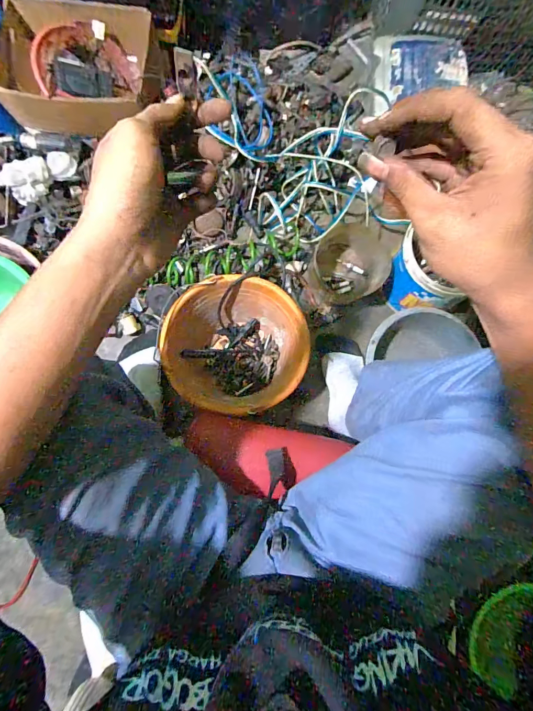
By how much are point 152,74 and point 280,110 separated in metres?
0.292

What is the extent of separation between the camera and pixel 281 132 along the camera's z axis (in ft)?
2.557

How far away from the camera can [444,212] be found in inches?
9.24

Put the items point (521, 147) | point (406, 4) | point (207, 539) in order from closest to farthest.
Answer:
1. point (521, 147)
2. point (207, 539)
3. point (406, 4)

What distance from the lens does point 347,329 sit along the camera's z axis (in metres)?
0.826

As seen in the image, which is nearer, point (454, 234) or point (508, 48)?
point (454, 234)

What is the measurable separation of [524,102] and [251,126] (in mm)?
707

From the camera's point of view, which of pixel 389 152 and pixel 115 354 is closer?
pixel 389 152

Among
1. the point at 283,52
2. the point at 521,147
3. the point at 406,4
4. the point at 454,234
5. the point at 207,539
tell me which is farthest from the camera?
the point at 283,52

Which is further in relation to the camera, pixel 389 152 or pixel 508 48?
pixel 508 48

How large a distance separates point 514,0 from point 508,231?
0.926m

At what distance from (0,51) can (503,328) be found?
0.971 m

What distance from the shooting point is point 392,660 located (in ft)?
0.937

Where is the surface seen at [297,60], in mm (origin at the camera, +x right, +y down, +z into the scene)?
(76, -717, 904)

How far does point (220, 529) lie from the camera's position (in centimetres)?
44.9

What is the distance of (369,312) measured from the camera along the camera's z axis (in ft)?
2.714

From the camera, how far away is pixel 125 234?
0.238 m

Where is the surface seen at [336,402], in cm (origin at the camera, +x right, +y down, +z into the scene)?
(14.0, 9.3, 73.9)

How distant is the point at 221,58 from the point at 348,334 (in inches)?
27.56

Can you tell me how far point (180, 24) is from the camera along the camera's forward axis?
0.785m

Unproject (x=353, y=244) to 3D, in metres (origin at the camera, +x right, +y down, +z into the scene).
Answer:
(0.196, -0.250, 0.834)

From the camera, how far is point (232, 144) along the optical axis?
2.426 ft

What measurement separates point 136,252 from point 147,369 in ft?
1.788
